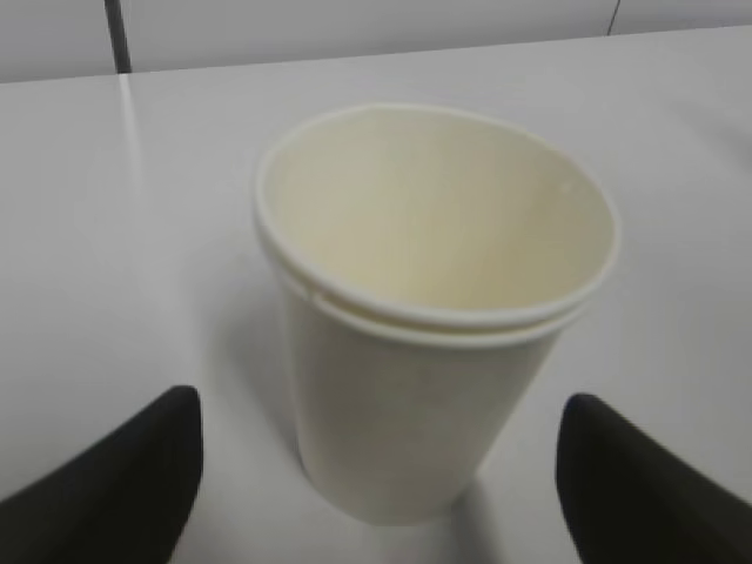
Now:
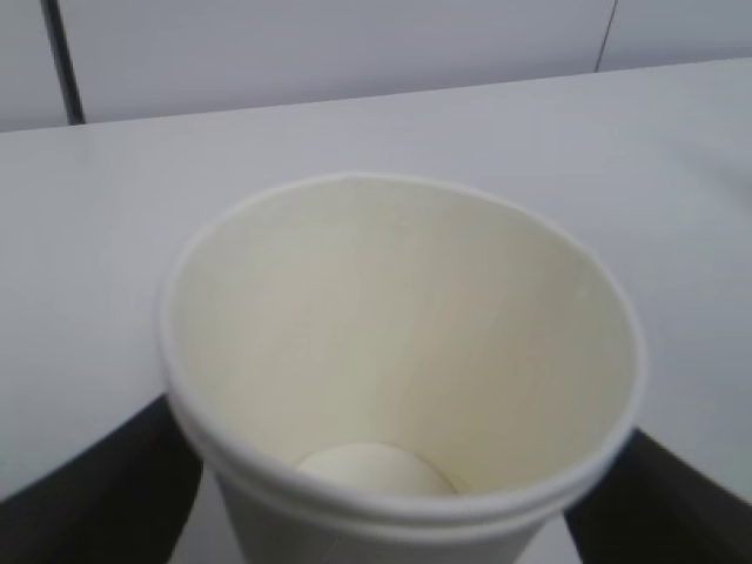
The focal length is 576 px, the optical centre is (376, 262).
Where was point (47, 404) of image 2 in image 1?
[131, 301]
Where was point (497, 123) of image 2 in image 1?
[510, 82]
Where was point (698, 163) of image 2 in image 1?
[696, 123]
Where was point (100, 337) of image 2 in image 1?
[168, 252]
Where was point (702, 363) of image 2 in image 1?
[682, 288]
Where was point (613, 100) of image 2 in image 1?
[621, 63]
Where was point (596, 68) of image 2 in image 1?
[607, 31]
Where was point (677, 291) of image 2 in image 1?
[666, 231]
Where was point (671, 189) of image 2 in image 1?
[669, 145]
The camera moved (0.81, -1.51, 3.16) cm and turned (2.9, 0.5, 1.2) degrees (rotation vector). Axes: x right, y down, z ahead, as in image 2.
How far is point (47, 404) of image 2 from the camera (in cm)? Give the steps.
In image 1: (131, 301)
Lens distortion: small
Corrected for the turn = (131, 301) rotated by (-2.9, -0.5, -1.2) degrees = (125, 336)
Disparity in x = 125 - 47 = 78 px
Pixels from centre = 125 - 376 = -251 px
Depth = (focal length * move right - pixels from centre * move ahead) / disparity = (576 * 0.81 - (-251) * 3.16) / 78 = (466.56 - (-793.16)) / 78 = 1259.72 / 78 = 16.2 cm
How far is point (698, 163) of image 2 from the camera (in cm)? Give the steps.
In image 1: (696, 123)
Lens distortion: small
Corrected for the turn = (696, 123) rotated by (-2.9, -0.5, -1.2) degrees = (683, 148)
Disparity in x = 683 - 698 = -15 px
Pixels from centre = 683 - 376 = 307 px
Depth = (focal length * move right - pixels from centre * move ahead) / disparity = (576 * 0.81 - 307 * 3.16) / (-15) = (466.56 - 970.12) / (-15) = -503.56 / (-15) = 33.6 cm
